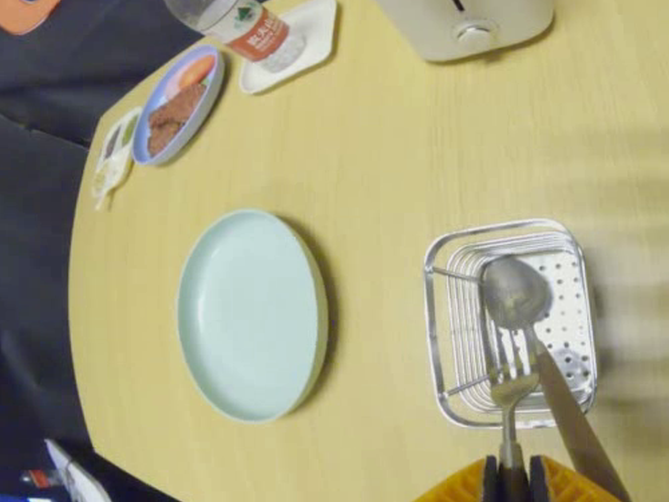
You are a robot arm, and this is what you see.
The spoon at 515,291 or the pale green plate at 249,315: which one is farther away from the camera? The pale green plate
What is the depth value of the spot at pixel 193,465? Approx. 47.9 centimetres
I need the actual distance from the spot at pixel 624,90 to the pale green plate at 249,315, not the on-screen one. Approx. 38.9 centimetres
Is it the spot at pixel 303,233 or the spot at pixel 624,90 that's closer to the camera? The spot at pixel 624,90
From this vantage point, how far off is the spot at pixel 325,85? Approx. 41.8 centimetres
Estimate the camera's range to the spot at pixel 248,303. Approx. 41.3 centimetres
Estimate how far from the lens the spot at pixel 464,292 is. Approx. 29.1 centimetres
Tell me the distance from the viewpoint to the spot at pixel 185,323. Approx. 44.1 centimetres
